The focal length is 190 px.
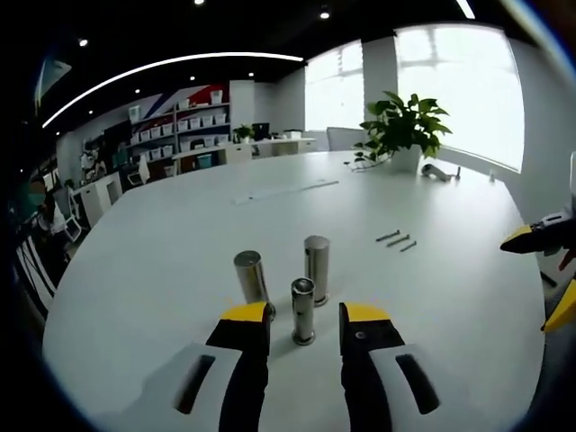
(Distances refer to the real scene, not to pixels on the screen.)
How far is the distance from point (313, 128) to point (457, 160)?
3.26 meters

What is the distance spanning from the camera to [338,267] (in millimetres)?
210

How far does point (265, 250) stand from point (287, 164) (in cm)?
64.8

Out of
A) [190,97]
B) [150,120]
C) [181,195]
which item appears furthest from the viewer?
[190,97]

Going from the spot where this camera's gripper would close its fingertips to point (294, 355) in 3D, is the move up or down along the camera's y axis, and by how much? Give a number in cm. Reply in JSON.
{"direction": "down", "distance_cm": 4.3}

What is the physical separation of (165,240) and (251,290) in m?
0.23

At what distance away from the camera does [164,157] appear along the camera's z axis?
389.1cm

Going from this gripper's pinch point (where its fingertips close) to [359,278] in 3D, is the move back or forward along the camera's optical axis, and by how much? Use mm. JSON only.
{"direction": "forward", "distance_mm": 76}

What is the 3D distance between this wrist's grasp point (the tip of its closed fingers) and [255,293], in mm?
41

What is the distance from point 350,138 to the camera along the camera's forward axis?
1.60 m

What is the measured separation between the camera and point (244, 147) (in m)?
2.62

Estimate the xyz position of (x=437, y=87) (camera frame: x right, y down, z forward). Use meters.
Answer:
(1.767, -1.693, 1.492)

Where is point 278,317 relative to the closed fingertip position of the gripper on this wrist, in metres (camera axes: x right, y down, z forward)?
(-0.022, 0.026, 0.034)

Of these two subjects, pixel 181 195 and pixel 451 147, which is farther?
pixel 451 147

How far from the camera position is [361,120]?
114.80 inches

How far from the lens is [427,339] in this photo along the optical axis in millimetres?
111

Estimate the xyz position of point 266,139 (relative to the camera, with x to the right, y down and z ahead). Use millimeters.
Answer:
(-617, -1519, 3354)

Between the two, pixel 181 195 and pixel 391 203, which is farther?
pixel 181 195

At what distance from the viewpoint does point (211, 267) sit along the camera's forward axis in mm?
208

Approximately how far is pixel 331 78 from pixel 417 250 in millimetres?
4232

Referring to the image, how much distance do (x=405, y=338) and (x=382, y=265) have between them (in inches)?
4.00

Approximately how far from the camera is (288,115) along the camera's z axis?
15.694 feet

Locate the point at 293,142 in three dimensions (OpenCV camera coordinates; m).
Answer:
(-0.102, -1.403, 3.255)

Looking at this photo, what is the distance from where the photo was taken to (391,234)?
0.27m

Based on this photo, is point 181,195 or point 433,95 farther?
point 433,95

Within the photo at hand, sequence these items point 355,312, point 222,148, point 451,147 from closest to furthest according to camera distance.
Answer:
point 355,312 < point 451,147 < point 222,148

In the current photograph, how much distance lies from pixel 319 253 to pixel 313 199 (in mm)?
277
